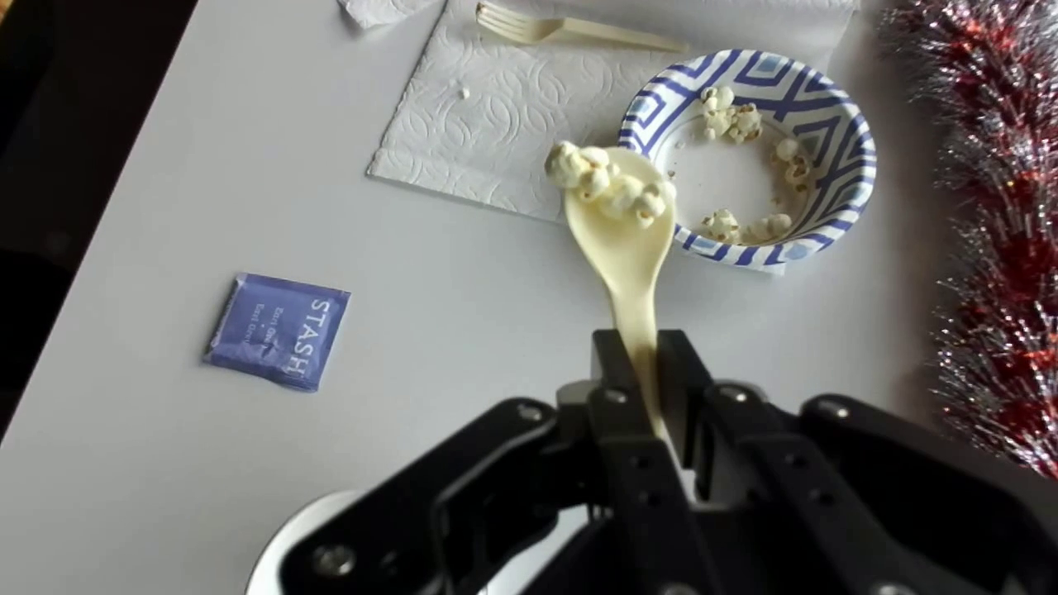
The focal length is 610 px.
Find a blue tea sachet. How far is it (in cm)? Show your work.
Pixel: (276, 330)
Edges: (222, 311), (333, 344)
Size in pixels = sqrt((333 - 222)^2 + (344 - 311)^2) = 116 px
True size: about 7.5 cm
Distance = focal length * true size / size in pixels = 610 * 7.5 / 116 = 39.4 cm
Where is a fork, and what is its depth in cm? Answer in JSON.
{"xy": [612, 34], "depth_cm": 43.1}
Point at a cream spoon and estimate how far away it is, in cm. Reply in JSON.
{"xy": [632, 256], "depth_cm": 17.6}
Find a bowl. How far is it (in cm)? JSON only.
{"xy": [859, 166], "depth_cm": 34.9}
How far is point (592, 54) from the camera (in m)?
0.43
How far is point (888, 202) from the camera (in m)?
0.38
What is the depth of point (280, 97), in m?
0.44
